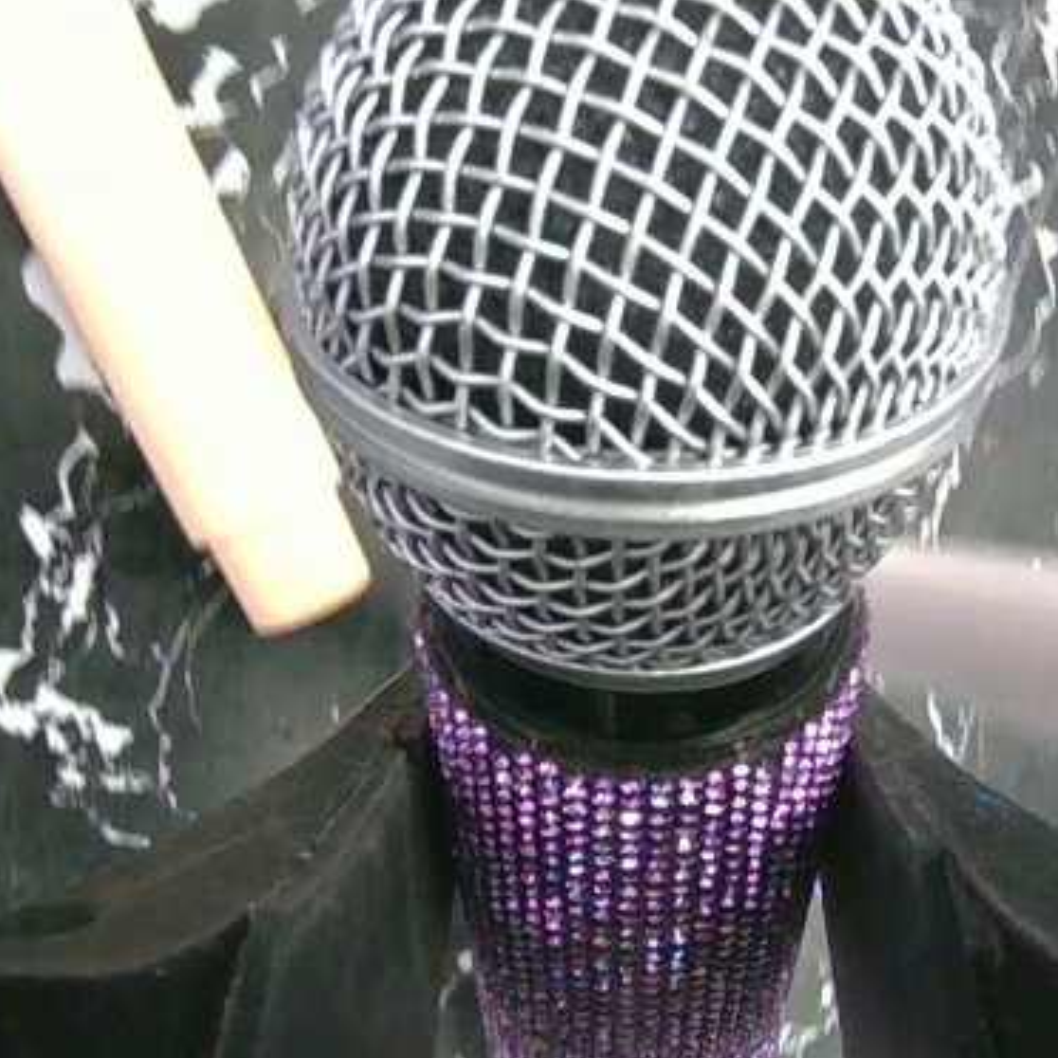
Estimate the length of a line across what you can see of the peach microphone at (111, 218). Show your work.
Real size ≈ 3.1 cm
Opposite edges: (41, 255), (203, 171)
Size in the image = √((203 - 41)² + (255 - 171)²) = 182 px
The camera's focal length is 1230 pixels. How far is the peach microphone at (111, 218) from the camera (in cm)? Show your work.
Distance from the camera = focal length × real size / size in the image = 1230 × 3.1 / 182 = 21.0 cm
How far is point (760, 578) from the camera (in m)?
0.083
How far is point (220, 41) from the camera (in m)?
0.242
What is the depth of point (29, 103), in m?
0.206
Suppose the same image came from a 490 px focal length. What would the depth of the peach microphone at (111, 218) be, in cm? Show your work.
Distance from the camera = focal length × real size / size in the image = 490 × 3.1 / 182 = 8.3 cm
